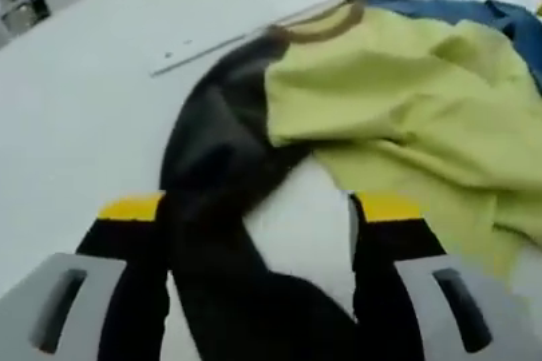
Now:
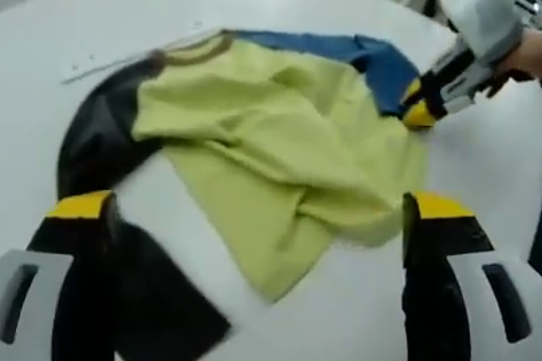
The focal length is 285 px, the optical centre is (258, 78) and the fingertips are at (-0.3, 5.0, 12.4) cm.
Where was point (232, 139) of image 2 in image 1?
[404, 136]
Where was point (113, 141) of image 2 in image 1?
[243, 149]
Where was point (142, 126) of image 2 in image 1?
[280, 125]
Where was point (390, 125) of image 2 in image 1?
out of view
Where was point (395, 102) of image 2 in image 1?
out of view
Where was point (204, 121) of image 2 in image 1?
[362, 112]
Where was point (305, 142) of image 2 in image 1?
[494, 133]
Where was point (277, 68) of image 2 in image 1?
[435, 39]
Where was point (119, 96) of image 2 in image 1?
[238, 87]
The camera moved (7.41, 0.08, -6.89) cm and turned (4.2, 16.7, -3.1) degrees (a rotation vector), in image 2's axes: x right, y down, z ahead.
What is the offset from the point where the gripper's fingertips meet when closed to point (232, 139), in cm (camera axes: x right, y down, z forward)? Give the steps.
Match in image 1: (404, 136)
Lens distortion: too large to triangulate
Depth ≈ 27.7 cm
Right of the camera ≈ -2.6 cm
Down from the camera ≈ 6.1 cm
Offset = (right, down, depth) − fingertips = (-2.6, 6.1, 27.7) − (-0.3, 5.0, 12.4) = (-2.3, 1.1, 15.3) cm
If I closed now, would that point be between the fingertips? no
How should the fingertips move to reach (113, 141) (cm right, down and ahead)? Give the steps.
Match in image 1: (243, 149)
Lens distortion: too large to triangulate
Depth ≈ 24.7 cm
Right of the camera ≈ -14.1 cm
Down from the camera ≈ 6.1 cm
Offset = (right, down, depth) − fingertips = (-14.1, 6.1, 24.7) − (-0.3, 5.0, 12.4) = (-13.8, 1.1, 12.3) cm
If I closed now, would that point be between the fingertips? no
